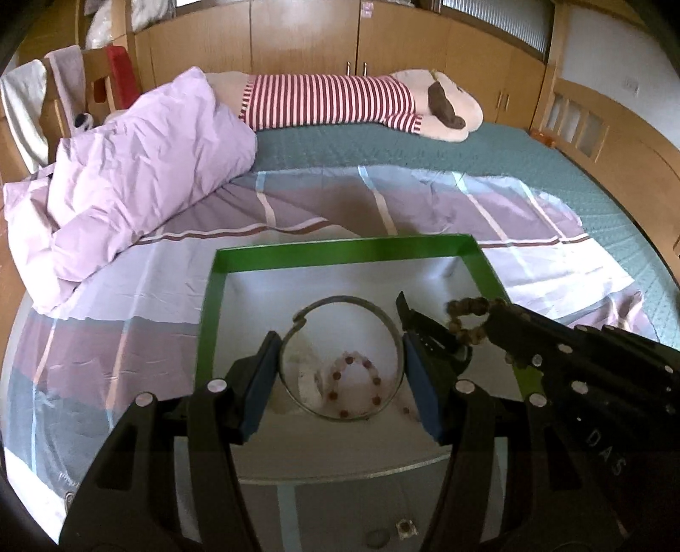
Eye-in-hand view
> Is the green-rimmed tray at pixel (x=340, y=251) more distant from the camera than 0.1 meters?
Yes
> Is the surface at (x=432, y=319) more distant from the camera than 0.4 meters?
No
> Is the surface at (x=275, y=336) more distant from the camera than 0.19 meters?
No
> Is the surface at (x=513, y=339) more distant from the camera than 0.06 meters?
Yes
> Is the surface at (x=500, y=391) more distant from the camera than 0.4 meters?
No
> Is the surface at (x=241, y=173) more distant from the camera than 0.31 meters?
Yes
